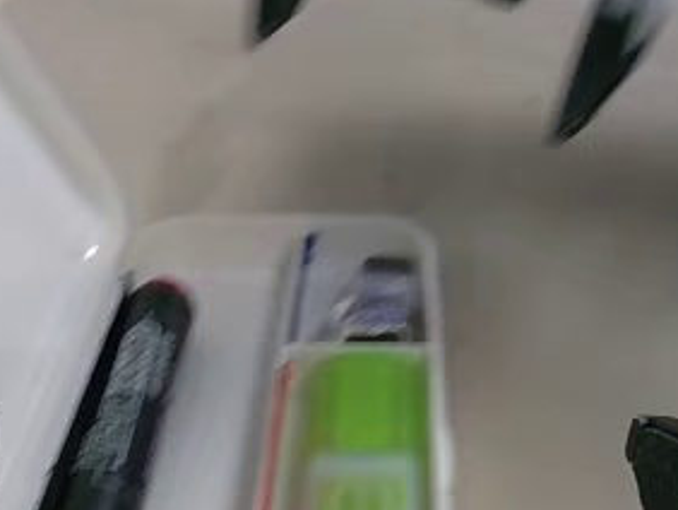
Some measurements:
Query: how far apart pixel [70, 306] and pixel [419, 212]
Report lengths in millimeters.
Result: 119 mm
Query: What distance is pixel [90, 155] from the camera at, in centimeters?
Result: 28.5 cm
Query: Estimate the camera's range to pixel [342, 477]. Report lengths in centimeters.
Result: 19.6 cm
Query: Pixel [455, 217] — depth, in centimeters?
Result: 31.2 cm
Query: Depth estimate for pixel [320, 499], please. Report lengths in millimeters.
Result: 192 mm
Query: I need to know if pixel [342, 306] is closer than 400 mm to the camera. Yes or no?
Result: yes
